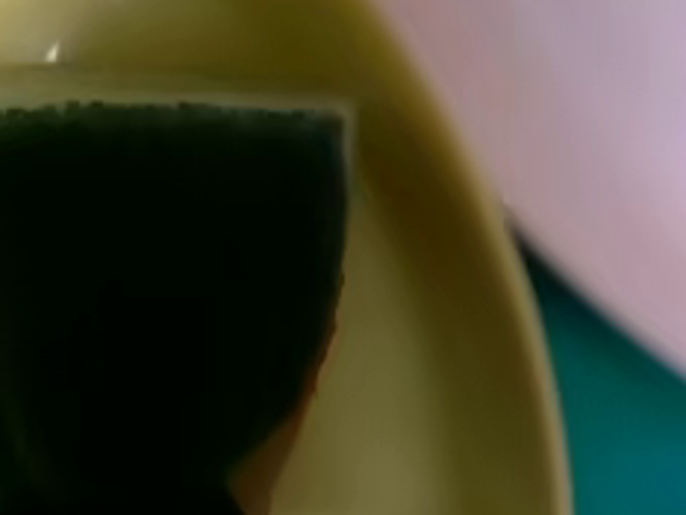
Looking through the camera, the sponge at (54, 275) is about 8.1 cm away.
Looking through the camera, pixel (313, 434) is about 11.8 cm away.
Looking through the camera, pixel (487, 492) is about 12.1 cm away.
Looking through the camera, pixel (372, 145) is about 10.9 cm away.
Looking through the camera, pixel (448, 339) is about 11.7 cm away.
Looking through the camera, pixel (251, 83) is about 10.6 cm away.
